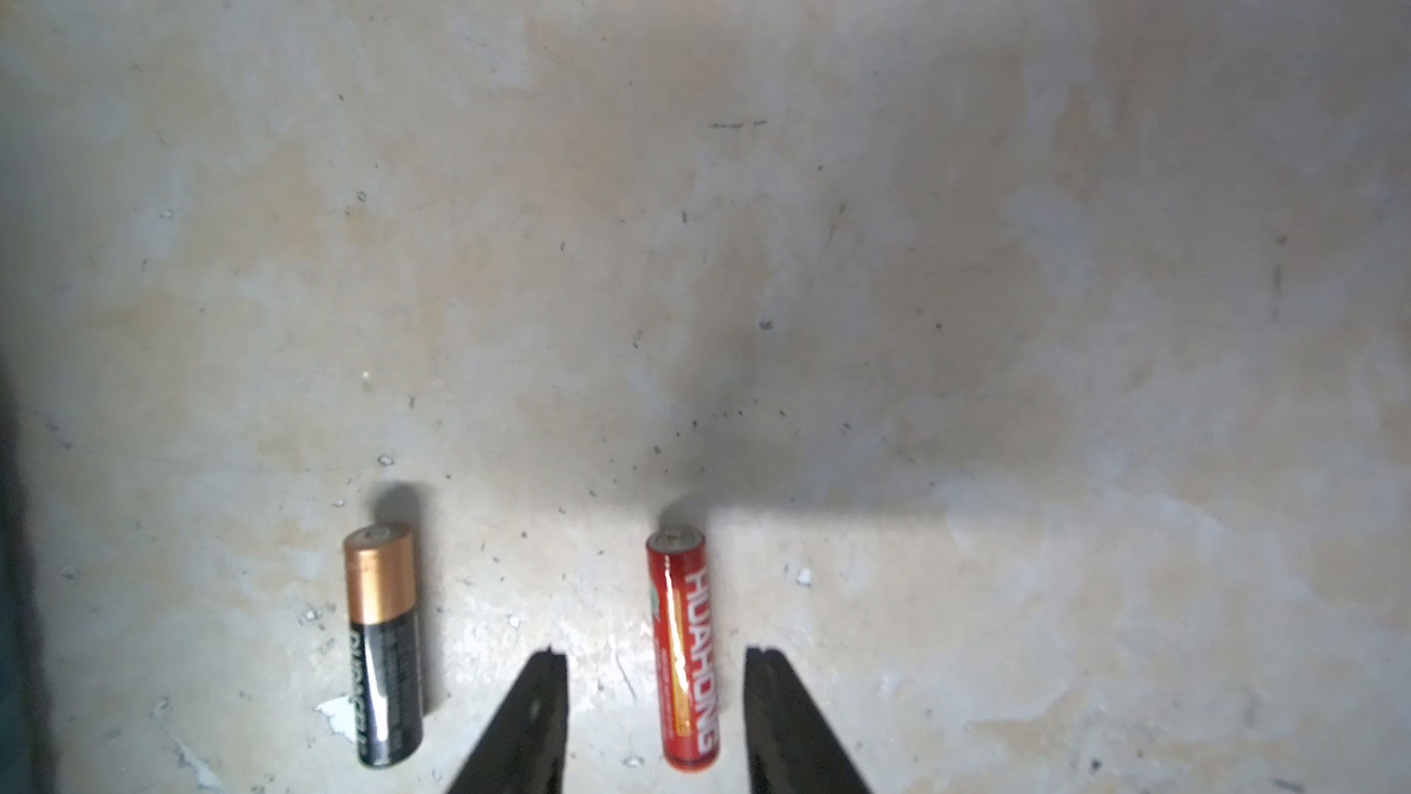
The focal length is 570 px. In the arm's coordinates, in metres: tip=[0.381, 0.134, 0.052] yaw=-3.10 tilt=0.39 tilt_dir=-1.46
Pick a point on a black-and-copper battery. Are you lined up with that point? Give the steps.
Black-and-copper battery: pixel (379, 548)
Going straight down, the gripper lands at: (653, 608)
Gap right in the picture: about -0.059 m
Gap up in the picture: about 0.011 m
Picture right, in the arm's axes = (cos(yaw), sin(yaw)) = (cos(-3.10), sin(-3.10)) = (-0.999, -0.042)
Picture up, in the arm's axes = (-sin(yaw), cos(yaw)) = (0.042, -0.999)
Move = gap right * picture right + gap up * picture up = -0.059 * (-0.999, -0.042) + 0.011 * (0.042, -0.999) = (0.059, -0.009) m
Goal = tip + move = (0.381, 0.134) + (0.059, -0.009) = (0.440, 0.125) m
Distance to move = sqrt(0.059^2 + (-0.009)^2) = 0.060 m
Lined up (within 0.02 m)? 0.060 >= 0.02, so no
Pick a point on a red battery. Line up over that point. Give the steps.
Red battery: pixel (678, 563)
Going straight down, the gripper lands at: (653, 608)
Gap right in the picture: about 0.005 m
Gap up in the picture: about 0.010 m
Picture right, in the arm's axes = (cos(yaw), sin(yaw)) = (cos(-3.10), sin(-3.10)) = (-0.999, -0.042)
Picture up, in the arm's axes = (-sin(yaw), cos(yaw)) = (0.042, -0.999)
Move = gap right * picture right + gap up * picture up = 0.005 * (-0.999, -0.042) + 0.010 * (0.042, -0.999) = (-0.005, -0.010) m
Goal = tip + move = (0.381, 0.134) + (-0.005, -0.010) = (0.376, 0.124) m
Distance to move = sqrt((-0.005)^2 + (-0.010)^2) = 0.011 m
Lined up already (within 0.02 m)? 0.011 < 0.02, so yes
